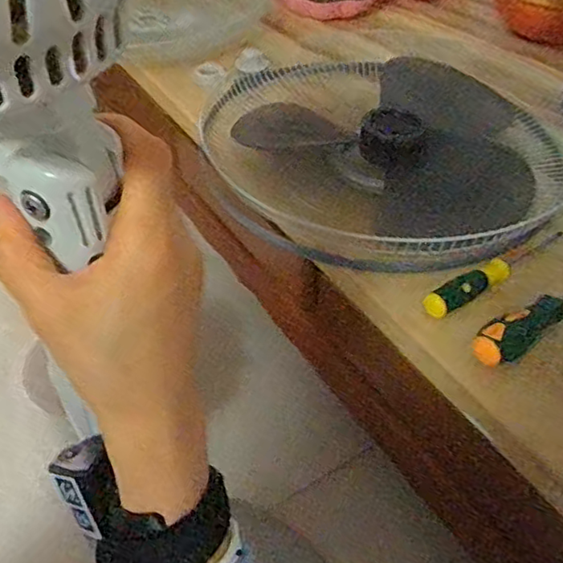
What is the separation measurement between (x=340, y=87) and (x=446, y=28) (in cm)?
32.2

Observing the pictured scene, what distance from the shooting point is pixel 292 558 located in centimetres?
92.2

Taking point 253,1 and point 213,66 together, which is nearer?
point 213,66

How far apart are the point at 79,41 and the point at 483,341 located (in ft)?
1.457

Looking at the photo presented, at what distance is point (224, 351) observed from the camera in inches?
44.18

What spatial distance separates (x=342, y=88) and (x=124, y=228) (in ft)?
2.267

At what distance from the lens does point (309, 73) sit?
86.1cm

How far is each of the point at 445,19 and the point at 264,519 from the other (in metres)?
0.916

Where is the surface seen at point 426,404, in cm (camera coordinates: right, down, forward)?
(19.6, 16.7, 81.4)

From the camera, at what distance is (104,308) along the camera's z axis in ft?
0.752

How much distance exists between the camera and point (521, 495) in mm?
654

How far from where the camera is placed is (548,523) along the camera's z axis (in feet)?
1.991

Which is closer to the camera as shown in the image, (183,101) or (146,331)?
(146,331)

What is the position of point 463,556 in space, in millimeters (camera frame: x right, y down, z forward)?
(225, 339, 748)

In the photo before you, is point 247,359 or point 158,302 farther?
point 247,359

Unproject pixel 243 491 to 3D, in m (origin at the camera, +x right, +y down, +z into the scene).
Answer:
(-0.066, 0.366, 1.032)

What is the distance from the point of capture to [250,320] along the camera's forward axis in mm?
1096

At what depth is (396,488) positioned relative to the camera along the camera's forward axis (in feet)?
2.821

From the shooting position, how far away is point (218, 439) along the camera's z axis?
3.574ft

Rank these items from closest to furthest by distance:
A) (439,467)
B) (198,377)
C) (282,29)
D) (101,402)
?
(101,402) < (439,467) < (282,29) < (198,377)

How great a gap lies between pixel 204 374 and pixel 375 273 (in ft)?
1.995

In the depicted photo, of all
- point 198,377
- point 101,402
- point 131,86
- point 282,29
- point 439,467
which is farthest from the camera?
point 198,377

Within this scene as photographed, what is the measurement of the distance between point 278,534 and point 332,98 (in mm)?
679
